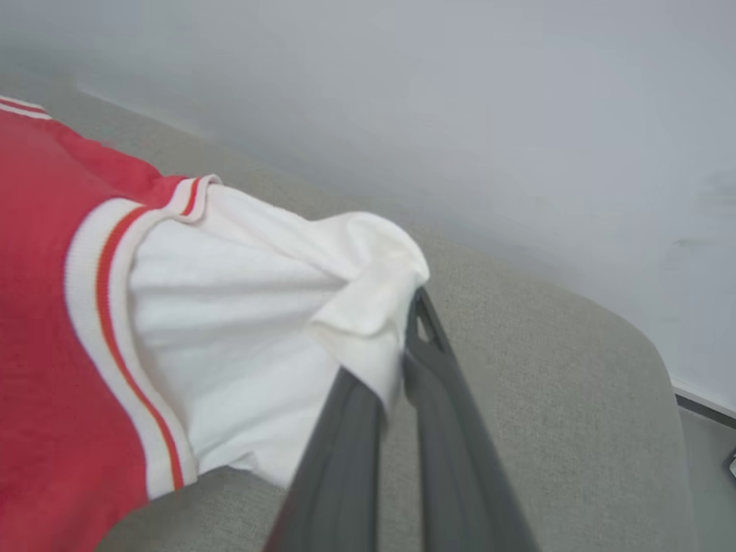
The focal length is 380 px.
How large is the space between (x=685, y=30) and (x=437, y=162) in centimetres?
28.8

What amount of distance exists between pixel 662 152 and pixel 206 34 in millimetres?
576

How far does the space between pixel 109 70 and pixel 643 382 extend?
2.732 ft

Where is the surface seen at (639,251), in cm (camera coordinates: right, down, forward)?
(39.0, -3.6, 50.7)

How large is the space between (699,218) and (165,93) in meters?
0.772

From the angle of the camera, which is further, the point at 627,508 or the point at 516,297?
the point at 516,297

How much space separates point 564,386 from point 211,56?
57.9cm

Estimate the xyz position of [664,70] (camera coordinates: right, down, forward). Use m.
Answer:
(0.294, -0.205, 0.342)

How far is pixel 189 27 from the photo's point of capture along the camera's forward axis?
19.10 inches

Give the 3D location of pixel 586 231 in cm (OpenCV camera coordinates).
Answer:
(31.3, -6.3, 51.5)

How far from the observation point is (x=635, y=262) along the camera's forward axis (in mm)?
524

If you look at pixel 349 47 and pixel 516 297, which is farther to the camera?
pixel 349 47

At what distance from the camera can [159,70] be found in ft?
1.814

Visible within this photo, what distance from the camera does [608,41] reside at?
1.122 feet

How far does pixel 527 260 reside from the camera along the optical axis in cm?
59.1

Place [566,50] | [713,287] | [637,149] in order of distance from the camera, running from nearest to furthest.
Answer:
[566,50] → [637,149] → [713,287]

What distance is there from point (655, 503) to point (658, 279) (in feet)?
1.191

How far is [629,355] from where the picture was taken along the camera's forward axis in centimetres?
37.9

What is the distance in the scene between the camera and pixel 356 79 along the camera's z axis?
0.463 m

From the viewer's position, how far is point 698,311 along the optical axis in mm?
553

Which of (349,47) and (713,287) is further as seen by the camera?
(713,287)

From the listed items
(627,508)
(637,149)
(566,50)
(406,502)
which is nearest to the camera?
(406,502)

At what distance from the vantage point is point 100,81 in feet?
2.002
